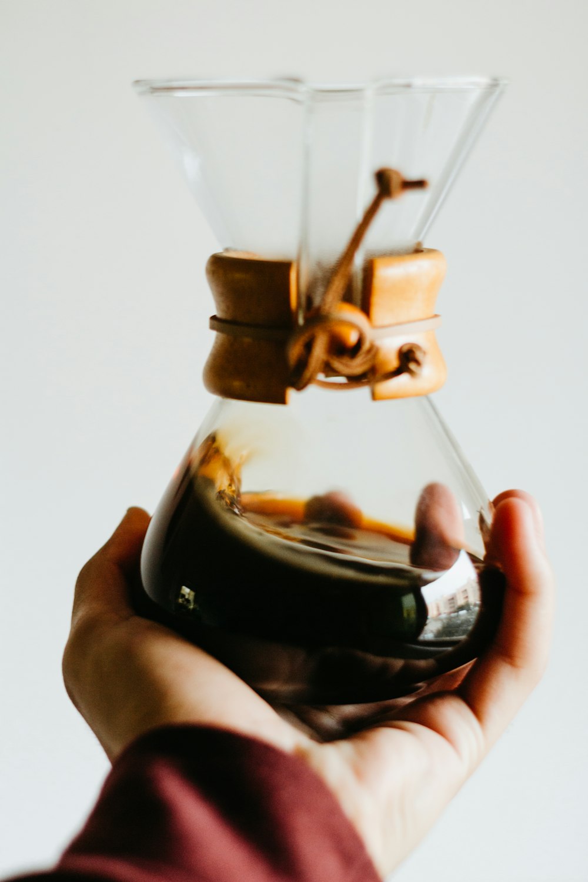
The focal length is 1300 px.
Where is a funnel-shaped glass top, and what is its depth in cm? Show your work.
Location: (317, 160)
Edges: (183, 165), (465, 151)
Apparent size = √((465 − 183)² + (165 − 151)²) = 282 px
True size ≈ 9.8 cm
Distance from the camera = focal length × true size / apparent size = 1300 × 9.8 / 282 = 45.2 cm
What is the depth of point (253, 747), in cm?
43.3
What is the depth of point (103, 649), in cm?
49.4
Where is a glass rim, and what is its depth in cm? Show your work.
Location: (312, 86)
Edges: (135, 89), (505, 84)
Apparent size = √((505 − 135)² + (89 − 84)²) = 370 px
True size ≈ 12.3 cm
Distance from the camera = focal length × true size / apparent size = 1300 × 12.3 / 370 = 43.2 cm
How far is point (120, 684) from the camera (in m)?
0.479
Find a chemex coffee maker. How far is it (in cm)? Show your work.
Location: (324, 395)
Edges: (316, 86), (328, 704)
Apparent size = √((328 − 316)² + (704 − 86)²) = 618 px
True size ≈ 21.8 cm
Distance from the camera = focal length × true size / apparent size = 1300 × 21.8 / 618 = 45.9 cm
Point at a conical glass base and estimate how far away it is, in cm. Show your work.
Location: (324, 548)
Edges: (155, 513), (496, 585)
Apparent size = √((496 − 155)² + (585 − 513)²) = 349 px
True size ≈ 12.6 cm
Distance from the camera = focal length × true size / apparent size = 1300 × 12.6 / 349 = 46.9 cm
